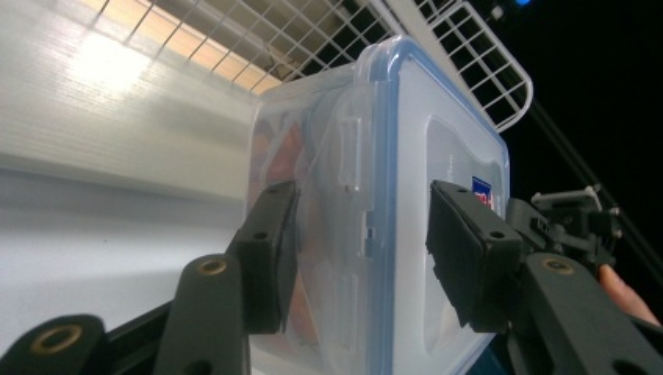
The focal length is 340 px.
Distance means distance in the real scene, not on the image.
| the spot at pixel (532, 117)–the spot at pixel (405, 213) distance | 130.7 centimeters |
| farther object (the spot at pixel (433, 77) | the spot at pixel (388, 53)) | The spot at pixel (433, 77) |
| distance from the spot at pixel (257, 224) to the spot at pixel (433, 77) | 12.2 centimeters |
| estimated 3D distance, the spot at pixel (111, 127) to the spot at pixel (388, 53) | 19.7 centimeters |
